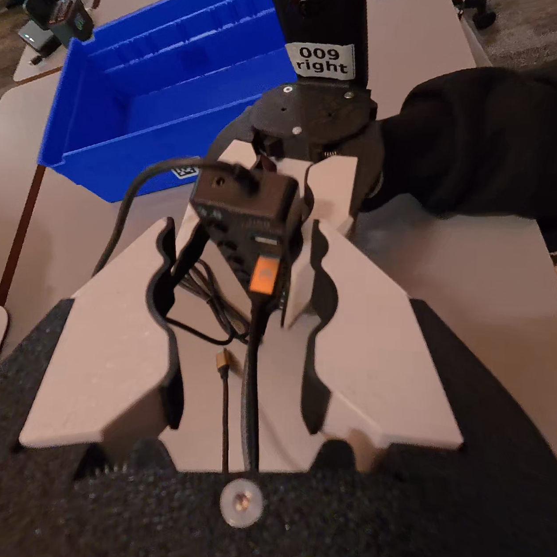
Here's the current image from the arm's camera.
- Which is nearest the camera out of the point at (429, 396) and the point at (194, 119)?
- The point at (429, 396).
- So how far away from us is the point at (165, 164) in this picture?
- About 6.7 inches.
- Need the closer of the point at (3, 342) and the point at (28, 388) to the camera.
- The point at (28, 388).
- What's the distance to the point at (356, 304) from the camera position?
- About 3.7 inches.
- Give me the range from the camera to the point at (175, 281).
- About 7.2 inches.
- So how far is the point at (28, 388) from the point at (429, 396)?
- About 3.1 inches.
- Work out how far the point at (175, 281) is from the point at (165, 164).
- About 2.4 inches.
